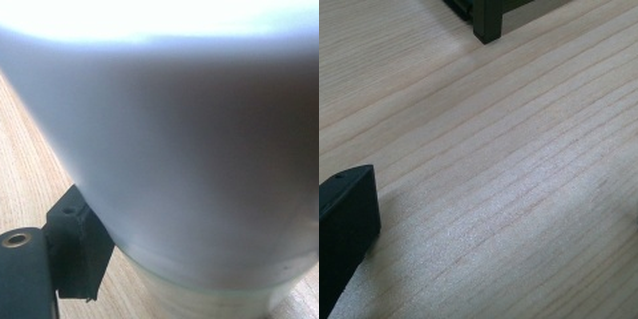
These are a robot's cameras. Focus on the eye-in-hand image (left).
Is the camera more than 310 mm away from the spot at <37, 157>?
nope
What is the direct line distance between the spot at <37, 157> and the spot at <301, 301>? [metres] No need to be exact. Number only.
0.16
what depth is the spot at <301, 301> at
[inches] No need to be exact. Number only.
4
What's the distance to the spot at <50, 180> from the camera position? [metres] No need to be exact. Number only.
0.17
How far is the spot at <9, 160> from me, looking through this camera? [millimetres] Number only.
184
